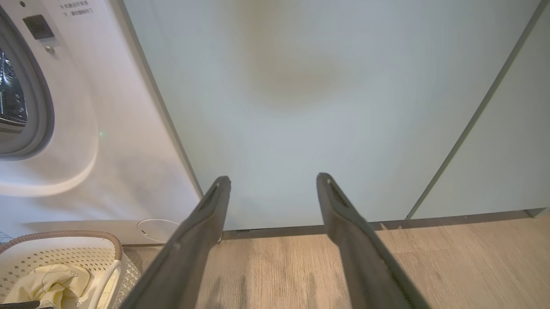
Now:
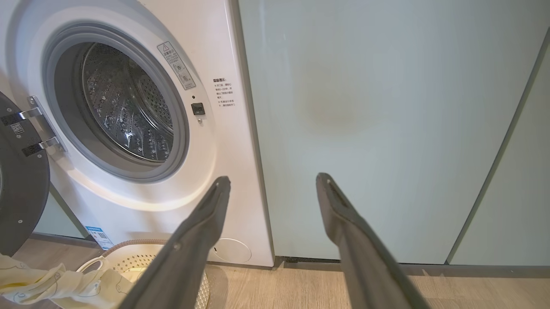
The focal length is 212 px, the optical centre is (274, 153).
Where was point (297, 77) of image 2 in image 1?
out of view
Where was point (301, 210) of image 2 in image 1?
[243, 179]
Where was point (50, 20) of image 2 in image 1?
out of view
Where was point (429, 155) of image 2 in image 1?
[411, 96]
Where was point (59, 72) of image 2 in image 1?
out of view
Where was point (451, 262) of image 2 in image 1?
[412, 216]
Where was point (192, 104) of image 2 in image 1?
[26, 19]
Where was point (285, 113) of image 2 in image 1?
[192, 26]
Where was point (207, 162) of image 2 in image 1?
[88, 122]
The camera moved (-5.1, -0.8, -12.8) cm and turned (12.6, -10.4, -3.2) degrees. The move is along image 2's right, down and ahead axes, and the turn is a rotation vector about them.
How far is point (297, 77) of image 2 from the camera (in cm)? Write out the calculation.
Match in image 1: out of view, so can't triangulate
Estimated depth ≈ 32.3 cm
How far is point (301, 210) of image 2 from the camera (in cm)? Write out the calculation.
Match in image 1: (243, 179)
Lens distortion: small
Corrected for the turn = (243, 179) rotated by (-12.6, 10.4, 3.2) degrees = (278, 227)
Parallax in x = 278 - 301 = -23 px
Pixels from centre = 278 - 274 = 4 px
Depth = (focal length * move right - pixels from centre * move ahead) / parallax = (212 * (-5.1) - 4 * (-12.8)) / (-23) = (-1081.2 - (-51.2)) / (-23) = -1030 / (-23) = 44.8 cm
